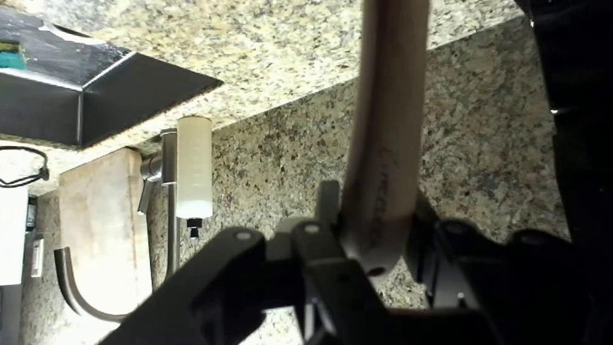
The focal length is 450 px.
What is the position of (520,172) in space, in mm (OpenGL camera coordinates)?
(236, 0, -509)

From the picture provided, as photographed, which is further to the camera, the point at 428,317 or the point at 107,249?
the point at 107,249

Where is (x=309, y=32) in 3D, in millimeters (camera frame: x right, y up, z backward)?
(3, 168, -539)

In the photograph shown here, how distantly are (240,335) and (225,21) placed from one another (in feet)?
1.450

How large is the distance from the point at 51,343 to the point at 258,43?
1.184m

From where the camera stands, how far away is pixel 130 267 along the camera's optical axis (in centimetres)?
92.9

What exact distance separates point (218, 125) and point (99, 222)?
41.4 cm

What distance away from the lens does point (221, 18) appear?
0.496 m

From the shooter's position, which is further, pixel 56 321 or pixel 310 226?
pixel 56 321

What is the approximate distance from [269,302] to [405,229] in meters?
0.051

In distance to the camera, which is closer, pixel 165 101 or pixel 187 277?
pixel 187 277

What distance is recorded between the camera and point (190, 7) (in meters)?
0.470

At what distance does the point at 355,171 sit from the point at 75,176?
115.6 cm

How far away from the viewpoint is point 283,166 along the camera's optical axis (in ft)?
2.455

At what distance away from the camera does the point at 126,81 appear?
898mm

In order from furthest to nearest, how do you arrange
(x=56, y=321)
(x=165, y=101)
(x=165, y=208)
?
(x=56, y=321) > (x=165, y=208) > (x=165, y=101)

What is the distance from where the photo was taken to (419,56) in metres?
0.137

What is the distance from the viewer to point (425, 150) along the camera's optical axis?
58.7 cm

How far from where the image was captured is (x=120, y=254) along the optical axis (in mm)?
958

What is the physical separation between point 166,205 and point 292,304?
86.9 cm

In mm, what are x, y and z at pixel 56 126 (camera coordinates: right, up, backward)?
(-559, 103, -983)

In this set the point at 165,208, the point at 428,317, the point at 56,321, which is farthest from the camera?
the point at 56,321

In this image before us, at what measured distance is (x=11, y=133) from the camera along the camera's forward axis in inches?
35.85
